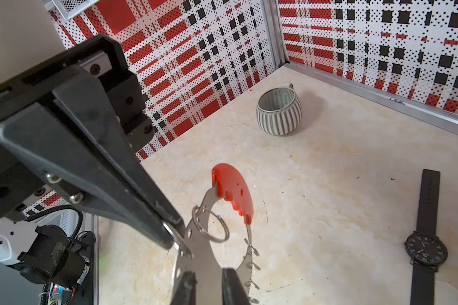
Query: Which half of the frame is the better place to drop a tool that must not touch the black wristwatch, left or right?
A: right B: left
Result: B: left
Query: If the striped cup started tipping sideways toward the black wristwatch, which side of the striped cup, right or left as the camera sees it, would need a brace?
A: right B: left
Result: A: right
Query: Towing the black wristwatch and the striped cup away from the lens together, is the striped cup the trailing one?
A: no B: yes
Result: A: no
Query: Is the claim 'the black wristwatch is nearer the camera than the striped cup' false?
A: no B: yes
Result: A: no
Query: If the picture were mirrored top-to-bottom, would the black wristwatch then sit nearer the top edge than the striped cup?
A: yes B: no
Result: A: yes
